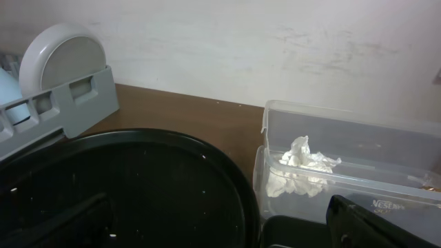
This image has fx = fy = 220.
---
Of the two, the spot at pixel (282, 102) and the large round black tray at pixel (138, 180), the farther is the spot at pixel (282, 102).
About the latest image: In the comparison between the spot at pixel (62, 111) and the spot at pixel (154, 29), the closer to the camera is the spot at pixel (62, 111).
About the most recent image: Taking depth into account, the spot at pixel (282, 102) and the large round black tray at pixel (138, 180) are 0.27 metres apart.
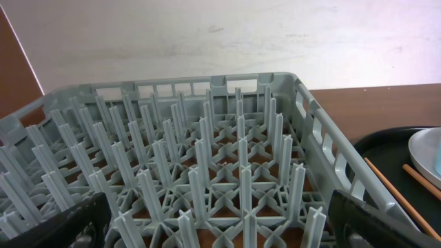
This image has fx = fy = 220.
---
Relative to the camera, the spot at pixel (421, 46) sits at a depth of 0.55 metres.
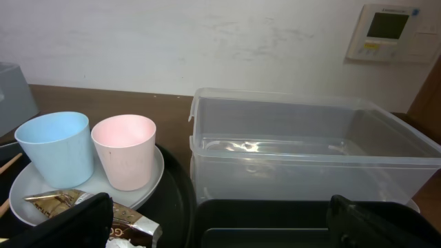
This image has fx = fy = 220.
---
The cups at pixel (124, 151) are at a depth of 0.25 metres.
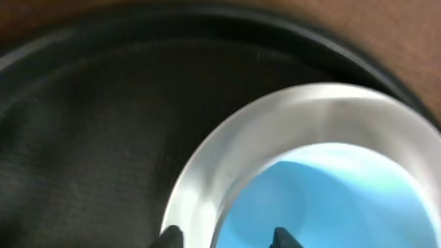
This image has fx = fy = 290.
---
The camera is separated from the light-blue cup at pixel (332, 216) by 0.16 metres.
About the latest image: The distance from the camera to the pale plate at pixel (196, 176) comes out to 0.15 metres.
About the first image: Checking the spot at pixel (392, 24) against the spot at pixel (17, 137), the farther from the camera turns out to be the spot at pixel (392, 24).
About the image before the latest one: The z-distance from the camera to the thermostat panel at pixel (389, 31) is 0.53 metres.
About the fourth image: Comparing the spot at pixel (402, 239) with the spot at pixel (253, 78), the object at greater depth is the spot at pixel (253, 78).
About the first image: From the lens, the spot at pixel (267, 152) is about 0.25 metres away.
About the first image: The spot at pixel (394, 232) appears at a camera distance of 0.06 metres.
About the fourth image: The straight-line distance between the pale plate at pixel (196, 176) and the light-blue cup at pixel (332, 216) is 0.08 metres.
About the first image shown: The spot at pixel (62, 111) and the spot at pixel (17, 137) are 0.08 metres apart.
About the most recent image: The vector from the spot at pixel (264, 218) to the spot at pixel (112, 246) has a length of 0.09 metres.
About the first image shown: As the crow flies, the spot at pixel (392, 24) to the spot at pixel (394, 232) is 0.57 metres.
